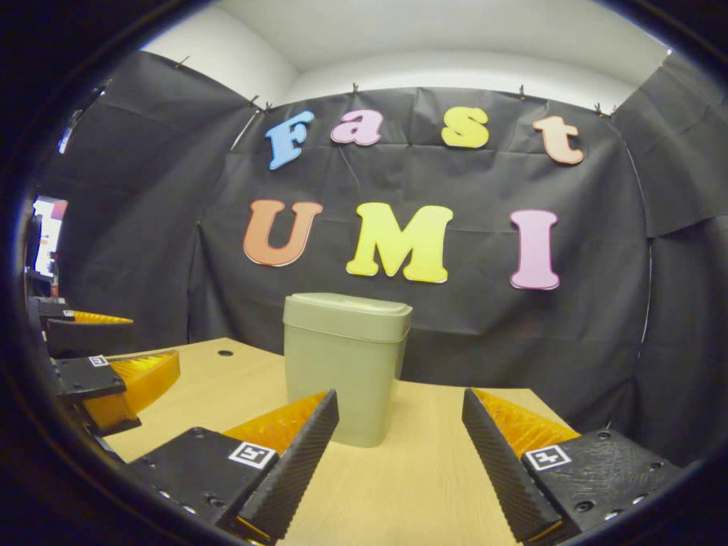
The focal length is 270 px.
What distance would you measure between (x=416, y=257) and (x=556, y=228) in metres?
0.49

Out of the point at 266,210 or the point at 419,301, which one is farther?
the point at 266,210

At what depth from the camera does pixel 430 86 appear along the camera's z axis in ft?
2.94

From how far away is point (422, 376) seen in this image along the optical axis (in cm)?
77.4

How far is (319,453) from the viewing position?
0.10 m

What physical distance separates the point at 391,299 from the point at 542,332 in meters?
0.51

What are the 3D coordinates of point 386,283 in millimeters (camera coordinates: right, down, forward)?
(73, 38, 868)

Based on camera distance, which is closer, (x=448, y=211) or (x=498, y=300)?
(x=498, y=300)

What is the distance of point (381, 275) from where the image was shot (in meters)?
0.88

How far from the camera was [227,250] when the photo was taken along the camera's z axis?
99.7cm

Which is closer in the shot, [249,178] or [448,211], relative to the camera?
[448,211]

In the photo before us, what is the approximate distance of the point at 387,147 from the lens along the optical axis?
3.083 ft

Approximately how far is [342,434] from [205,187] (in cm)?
121.9

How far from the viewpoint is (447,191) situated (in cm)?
84.6

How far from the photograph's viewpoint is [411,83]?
0.98 m

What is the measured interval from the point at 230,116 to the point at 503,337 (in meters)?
1.65

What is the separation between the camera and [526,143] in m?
0.73

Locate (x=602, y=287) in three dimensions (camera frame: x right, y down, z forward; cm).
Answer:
(75.8, 4.6, 57.4)

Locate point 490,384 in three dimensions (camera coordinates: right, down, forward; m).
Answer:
(0.397, 0.414, 0.704)

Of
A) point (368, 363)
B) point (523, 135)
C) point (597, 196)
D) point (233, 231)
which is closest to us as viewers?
point (368, 363)

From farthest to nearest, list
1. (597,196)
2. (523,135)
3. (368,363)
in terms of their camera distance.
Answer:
(523,135) > (597,196) > (368,363)

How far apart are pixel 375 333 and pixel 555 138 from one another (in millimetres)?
1028

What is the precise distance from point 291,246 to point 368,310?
27.02 inches
